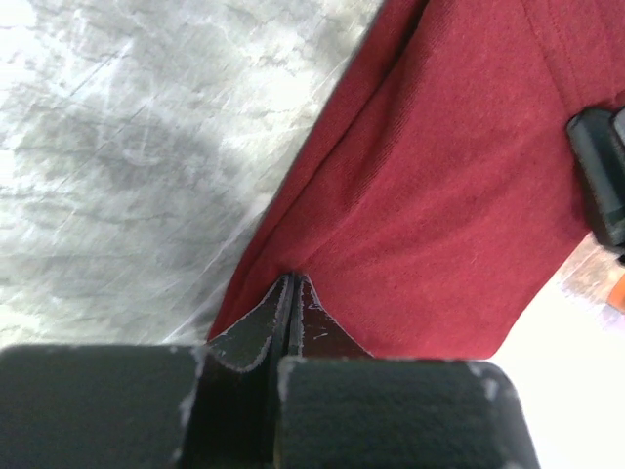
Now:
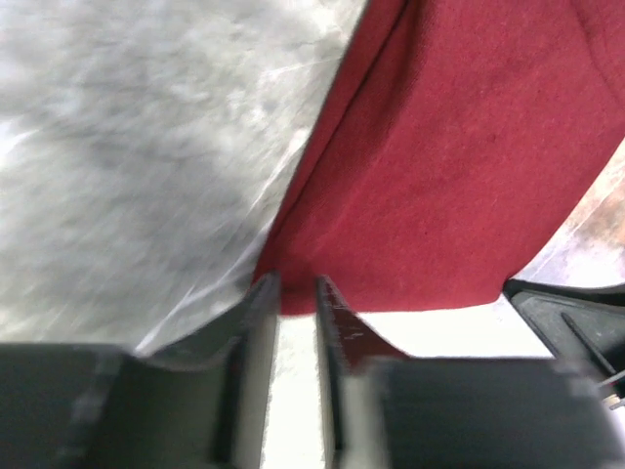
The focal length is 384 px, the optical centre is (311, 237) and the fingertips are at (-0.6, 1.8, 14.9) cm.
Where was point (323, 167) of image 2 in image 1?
[288, 223]
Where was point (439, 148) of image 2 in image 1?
[415, 209]
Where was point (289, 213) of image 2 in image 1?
[251, 264]
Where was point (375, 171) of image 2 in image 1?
[341, 230]
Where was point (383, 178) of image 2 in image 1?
[349, 236]
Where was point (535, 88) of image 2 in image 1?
[519, 154]
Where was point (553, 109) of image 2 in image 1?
[538, 173]
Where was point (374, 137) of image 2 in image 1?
[345, 197]
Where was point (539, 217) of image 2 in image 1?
[522, 276]
